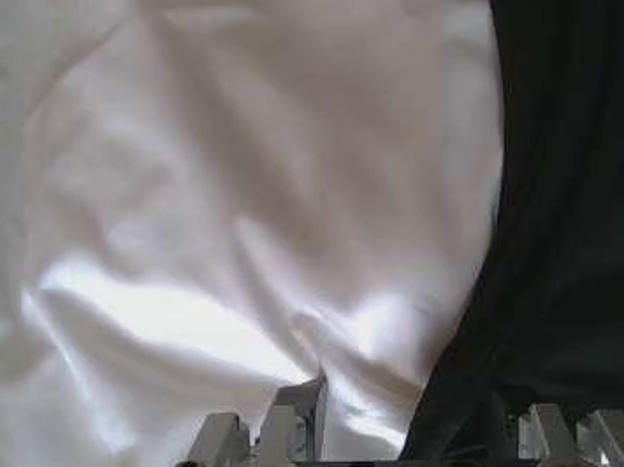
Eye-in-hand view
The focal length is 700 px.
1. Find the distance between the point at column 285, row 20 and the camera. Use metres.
around 0.264 m
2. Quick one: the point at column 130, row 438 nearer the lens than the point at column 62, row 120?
yes
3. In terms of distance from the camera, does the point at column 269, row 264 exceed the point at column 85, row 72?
no
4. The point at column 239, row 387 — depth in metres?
around 0.216 m
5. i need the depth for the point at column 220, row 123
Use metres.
around 0.247 m
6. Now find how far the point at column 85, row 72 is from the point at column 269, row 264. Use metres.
around 0.120 m
